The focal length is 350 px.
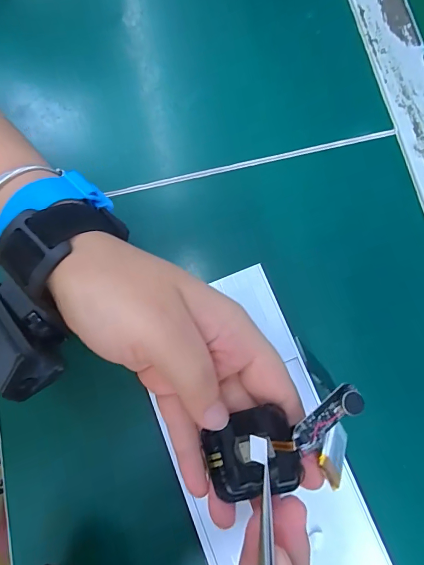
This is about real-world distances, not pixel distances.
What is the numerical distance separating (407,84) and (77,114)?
1.619 feet

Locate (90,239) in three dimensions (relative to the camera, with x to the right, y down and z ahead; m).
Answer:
(-0.055, -0.020, 0.157)

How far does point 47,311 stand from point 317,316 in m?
0.189

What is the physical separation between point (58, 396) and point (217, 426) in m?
0.131

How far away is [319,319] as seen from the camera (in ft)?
0.891

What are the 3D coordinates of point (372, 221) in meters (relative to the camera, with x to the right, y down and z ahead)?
(0.113, -0.044, 0.254)

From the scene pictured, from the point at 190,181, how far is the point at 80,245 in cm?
11.3

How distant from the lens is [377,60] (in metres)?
0.253

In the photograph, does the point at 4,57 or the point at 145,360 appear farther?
the point at 4,57

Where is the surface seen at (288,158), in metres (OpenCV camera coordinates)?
(0.053, -0.088, 0.244)

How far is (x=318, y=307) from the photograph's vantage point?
27.2 centimetres

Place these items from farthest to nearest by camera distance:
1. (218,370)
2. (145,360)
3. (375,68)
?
(375,68)
(218,370)
(145,360)

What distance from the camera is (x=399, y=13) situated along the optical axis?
0.844ft

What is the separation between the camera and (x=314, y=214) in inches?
10.20

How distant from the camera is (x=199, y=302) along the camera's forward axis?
150mm

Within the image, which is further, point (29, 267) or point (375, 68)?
point (375, 68)

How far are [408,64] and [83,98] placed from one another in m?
0.472

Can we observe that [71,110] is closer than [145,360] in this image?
No

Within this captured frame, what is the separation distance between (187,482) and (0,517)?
0.545 ft

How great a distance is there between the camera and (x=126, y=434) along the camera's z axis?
23.3 centimetres

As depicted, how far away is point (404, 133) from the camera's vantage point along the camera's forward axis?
0.808ft

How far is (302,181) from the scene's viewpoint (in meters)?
0.251

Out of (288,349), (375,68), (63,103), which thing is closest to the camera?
(288,349)
